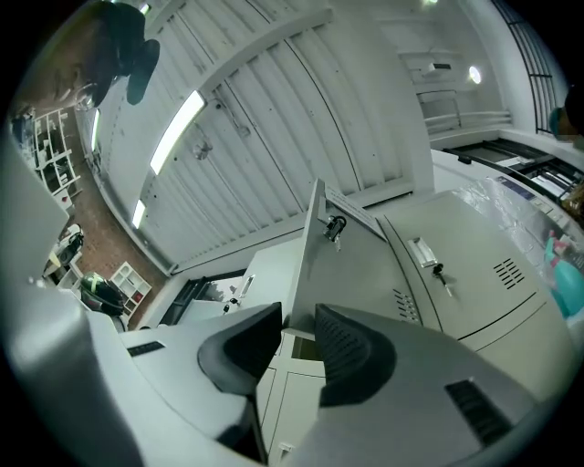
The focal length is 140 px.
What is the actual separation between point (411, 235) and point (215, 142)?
2.125 metres

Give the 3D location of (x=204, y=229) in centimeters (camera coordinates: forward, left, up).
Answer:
(249.1, 173.0, 11.0)

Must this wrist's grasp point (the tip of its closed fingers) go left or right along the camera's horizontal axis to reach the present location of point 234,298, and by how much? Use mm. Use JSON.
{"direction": "left", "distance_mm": 203}

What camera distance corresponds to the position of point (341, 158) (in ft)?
4.486

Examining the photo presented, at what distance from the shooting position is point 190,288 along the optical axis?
130.64 inches

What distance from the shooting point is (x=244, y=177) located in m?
1.702

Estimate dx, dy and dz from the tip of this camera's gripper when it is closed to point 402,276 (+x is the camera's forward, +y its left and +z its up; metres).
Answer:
(0.153, -0.261, -0.043)

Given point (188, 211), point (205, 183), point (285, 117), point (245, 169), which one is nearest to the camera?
point (285, 117)

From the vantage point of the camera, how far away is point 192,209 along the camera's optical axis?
223.3cm

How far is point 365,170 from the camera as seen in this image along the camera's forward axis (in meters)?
1.379

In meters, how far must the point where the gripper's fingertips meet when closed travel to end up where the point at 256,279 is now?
0.476

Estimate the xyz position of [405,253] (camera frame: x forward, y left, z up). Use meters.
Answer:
(0.301, -0.298, -0.048)

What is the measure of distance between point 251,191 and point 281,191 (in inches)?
16.75

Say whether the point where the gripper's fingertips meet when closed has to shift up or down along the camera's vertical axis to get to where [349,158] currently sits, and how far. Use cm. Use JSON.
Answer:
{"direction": "up", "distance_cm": 89.9}

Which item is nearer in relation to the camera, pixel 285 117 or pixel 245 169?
pixel 285 117

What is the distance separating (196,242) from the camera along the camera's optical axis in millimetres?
2821

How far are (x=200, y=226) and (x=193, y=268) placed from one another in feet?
4.760

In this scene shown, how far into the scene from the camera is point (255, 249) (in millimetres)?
2081

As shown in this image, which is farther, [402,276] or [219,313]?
[219,313]

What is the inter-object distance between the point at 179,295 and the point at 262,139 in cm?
469.6

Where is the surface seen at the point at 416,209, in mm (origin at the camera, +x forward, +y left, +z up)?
(389, -443, 91)

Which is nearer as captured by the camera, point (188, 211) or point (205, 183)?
point (205, 183)

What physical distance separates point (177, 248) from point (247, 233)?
269.0 centimetres

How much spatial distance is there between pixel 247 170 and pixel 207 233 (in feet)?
5.520

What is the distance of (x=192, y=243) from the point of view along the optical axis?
114.88 inches

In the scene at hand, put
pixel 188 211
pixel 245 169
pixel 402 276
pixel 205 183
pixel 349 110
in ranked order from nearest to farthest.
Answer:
pixel 402 276 → pixel 349 110 → pixel 245 169 → pixel 205 183 → pixel 188 211

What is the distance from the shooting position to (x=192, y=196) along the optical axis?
6.734ft
